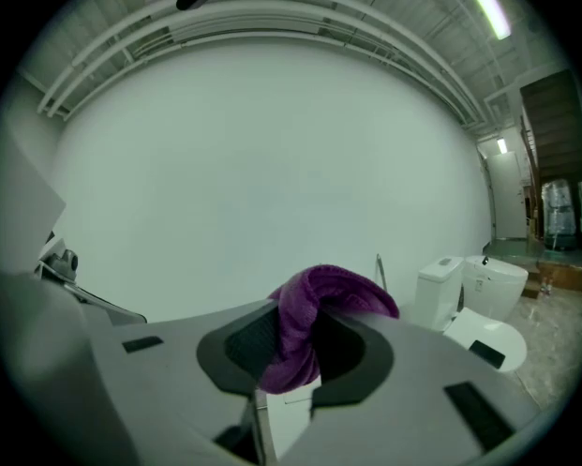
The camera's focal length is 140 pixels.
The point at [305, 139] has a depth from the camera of 66.5 cm.
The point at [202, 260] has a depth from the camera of 59.2 cm.
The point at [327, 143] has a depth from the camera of 68.6 cm.
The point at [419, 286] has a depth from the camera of 49.6 cm.
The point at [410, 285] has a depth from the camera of 78.9 cm.
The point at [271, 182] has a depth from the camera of 64.3 cm.
